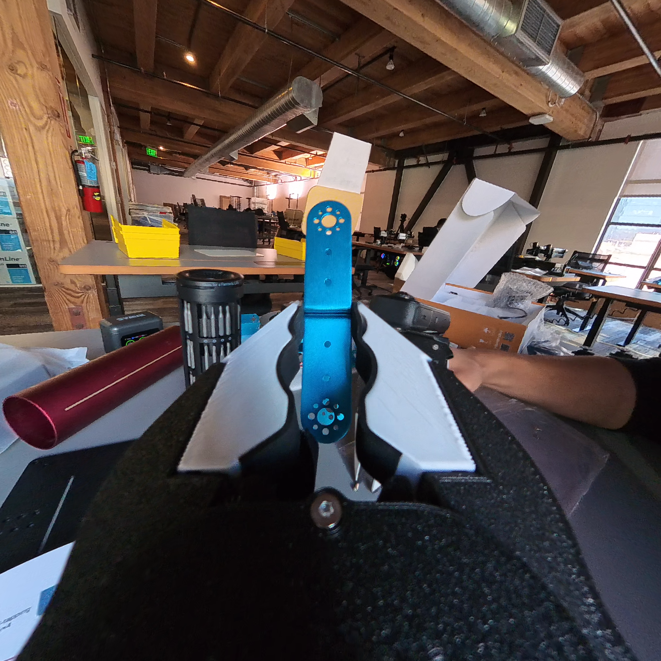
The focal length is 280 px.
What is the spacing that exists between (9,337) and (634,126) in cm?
738.6

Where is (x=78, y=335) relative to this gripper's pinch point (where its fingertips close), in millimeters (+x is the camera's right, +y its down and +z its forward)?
(-444, 23, 336)

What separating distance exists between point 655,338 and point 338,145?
5.11 metres

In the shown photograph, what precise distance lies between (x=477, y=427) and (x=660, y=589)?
0.31 m

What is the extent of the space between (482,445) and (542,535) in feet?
0.06

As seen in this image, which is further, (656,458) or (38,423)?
(656,458)

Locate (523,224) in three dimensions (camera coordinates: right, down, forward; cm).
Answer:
(53.6, -29.5, 77.1)

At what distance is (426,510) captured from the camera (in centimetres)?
5.2

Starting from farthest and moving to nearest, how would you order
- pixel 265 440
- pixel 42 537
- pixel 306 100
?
pixel 306 100 → pixel 42 537 → pixel 265 440

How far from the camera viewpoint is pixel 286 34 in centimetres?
382.5

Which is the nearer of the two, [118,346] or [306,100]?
[118,346]

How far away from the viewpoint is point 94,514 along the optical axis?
0.180 ft

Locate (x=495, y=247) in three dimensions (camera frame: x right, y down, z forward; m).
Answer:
(0.491, -0.248, 0.822)

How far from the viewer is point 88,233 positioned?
201.7cm

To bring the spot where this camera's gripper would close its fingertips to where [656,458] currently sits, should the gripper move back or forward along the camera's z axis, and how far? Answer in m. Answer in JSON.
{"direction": "forward", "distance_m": 0.200}

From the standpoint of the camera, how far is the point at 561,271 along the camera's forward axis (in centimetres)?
256.6

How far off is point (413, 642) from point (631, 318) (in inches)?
261.00

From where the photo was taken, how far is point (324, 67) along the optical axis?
420.1 centimetres

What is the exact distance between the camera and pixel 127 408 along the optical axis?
335mm

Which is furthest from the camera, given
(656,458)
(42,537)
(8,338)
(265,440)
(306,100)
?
(306,100)

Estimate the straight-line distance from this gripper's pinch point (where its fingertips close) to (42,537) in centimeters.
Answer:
26.8

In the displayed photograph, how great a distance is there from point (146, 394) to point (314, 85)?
194.40 inches

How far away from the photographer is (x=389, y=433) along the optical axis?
0.230ft

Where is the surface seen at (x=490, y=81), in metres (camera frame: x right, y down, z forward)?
(1.924, -2.999, 3.343)

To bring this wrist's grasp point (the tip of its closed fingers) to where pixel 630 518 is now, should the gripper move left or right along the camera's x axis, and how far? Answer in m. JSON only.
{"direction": "right", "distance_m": 0.291}

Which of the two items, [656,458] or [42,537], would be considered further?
[656,458]

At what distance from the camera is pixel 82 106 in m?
4.02
